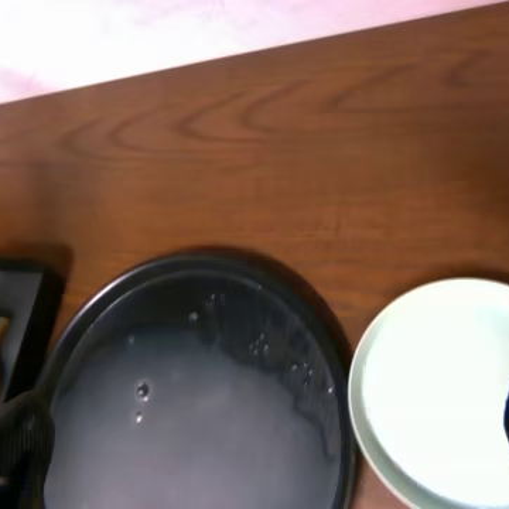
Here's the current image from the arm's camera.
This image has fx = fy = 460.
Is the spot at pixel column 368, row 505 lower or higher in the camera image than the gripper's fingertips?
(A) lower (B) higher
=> A
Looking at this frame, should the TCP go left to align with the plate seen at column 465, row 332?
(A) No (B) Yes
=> A
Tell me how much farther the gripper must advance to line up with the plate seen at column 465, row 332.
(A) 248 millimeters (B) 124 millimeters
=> A
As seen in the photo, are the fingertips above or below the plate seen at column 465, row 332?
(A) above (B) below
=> B
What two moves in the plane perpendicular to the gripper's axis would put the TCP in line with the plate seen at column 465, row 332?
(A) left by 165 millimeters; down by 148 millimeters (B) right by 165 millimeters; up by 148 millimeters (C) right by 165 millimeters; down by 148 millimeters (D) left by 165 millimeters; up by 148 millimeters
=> C
